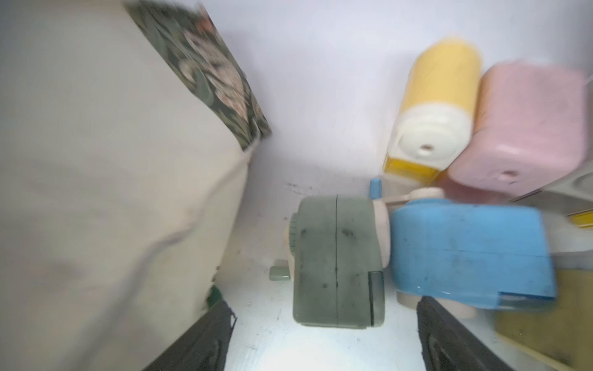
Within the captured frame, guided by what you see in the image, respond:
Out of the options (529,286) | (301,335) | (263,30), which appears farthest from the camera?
(263,30)

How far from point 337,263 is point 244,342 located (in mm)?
125

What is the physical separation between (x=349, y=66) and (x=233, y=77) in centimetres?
15.7

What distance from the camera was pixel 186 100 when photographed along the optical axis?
0.135m

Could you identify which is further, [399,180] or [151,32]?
[399,180]

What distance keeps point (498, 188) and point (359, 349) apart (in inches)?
6.06

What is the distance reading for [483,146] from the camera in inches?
5.04

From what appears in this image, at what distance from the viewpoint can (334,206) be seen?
0.443 feet

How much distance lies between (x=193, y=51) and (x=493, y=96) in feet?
0.667

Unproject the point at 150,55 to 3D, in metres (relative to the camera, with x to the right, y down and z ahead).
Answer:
(-0.089, -0.073, 0.121)

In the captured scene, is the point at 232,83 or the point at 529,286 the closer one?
the point at 529,286

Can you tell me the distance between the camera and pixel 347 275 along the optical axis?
0.118m

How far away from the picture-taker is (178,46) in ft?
0.447

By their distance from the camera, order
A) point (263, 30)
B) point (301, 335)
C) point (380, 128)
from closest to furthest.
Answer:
point (301, 335) → point (380, 128) → point (263, 30)

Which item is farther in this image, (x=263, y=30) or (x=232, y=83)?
(x=263, y=30)

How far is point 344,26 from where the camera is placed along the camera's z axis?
283 mm

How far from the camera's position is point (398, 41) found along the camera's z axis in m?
0.262

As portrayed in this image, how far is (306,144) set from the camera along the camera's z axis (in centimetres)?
23.4

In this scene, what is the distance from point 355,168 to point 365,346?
147 millimetres

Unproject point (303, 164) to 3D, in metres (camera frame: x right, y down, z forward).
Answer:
(0.002, -0.026, 0.226)

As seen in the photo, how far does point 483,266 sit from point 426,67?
5.07 inches

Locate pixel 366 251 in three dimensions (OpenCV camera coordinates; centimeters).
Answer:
(3.8, 3.4, 12.2)

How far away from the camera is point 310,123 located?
0.242 meters
